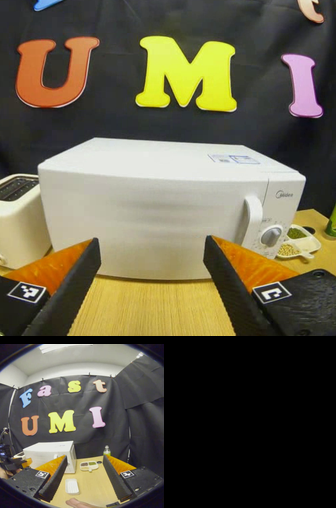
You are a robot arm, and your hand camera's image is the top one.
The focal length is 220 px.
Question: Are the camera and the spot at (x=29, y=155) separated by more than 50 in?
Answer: no

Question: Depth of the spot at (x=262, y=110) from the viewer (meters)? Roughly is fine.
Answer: It's 0.64 m away.

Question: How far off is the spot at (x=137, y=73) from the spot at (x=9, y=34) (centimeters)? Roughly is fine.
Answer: The distance is about 57 cm.

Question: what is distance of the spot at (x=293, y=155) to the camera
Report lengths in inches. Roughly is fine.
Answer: Its depth is about 27 in.

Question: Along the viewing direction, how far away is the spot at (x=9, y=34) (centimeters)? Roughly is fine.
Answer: The depth is 49 cm.

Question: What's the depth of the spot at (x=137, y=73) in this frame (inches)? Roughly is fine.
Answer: Roughly 24 in from the viewpoint.

